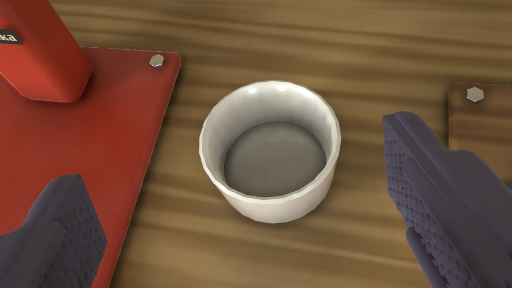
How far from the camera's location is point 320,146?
312mm

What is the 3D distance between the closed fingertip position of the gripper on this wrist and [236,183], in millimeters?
155

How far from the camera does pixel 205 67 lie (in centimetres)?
36.5

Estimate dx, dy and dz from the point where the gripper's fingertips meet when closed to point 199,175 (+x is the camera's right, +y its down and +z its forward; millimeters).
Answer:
(-32, 9, 167)

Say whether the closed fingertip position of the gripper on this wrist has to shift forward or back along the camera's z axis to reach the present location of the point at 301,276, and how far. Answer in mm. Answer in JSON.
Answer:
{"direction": "forward", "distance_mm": 126}

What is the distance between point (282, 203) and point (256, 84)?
0.266 ft

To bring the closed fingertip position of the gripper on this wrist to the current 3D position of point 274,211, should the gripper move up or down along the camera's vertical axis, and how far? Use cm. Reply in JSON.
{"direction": "down", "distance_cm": 2.7}

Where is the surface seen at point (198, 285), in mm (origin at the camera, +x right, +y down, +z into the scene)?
(-35, 85, 284)

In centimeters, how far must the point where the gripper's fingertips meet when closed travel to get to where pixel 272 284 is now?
14.5

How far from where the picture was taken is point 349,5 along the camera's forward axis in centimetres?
37.6

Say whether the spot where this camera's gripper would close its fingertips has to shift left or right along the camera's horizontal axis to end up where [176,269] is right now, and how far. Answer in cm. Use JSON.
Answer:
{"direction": "left", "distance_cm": 4.3}

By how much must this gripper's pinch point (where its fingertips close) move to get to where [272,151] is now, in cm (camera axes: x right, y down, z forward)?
(1.7, -0.7, 16.2)

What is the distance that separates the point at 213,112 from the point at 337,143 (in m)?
0.078

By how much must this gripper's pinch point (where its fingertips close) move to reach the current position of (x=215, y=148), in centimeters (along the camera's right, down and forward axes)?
(-2.0, -0.9, 14.7)

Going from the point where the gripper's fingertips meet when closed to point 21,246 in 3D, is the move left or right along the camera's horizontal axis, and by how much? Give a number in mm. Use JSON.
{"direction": "left", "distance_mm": 51}

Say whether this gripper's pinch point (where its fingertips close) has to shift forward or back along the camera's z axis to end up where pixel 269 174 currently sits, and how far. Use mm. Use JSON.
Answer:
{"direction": "forward", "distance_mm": 154}

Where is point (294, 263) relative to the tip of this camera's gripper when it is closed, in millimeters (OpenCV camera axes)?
(29, 59, 130)

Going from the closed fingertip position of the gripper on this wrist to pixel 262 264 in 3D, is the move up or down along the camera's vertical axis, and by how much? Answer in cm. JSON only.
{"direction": "down", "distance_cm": 6.0}

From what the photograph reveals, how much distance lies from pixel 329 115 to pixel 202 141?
77 mm

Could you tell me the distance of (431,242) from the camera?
0.118 meters
